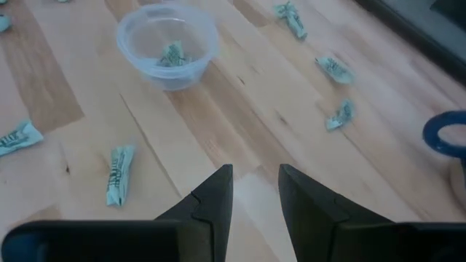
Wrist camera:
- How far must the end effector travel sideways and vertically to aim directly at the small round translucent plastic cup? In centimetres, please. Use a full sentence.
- Along its own axes, the gripper should go toward the small round translucent plastic cup by 9.9 centimeters to the left and 7.9 centimeters up.
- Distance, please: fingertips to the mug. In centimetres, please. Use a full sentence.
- The gap between the jaw tips and the mug is about 26.0 centimeters.
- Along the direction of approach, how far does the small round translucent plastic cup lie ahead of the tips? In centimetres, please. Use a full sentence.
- The forward offset of the small round translucent plastic cup from the gripper's fingertips along the gripper's pointing direction is 22.2 centimeters.
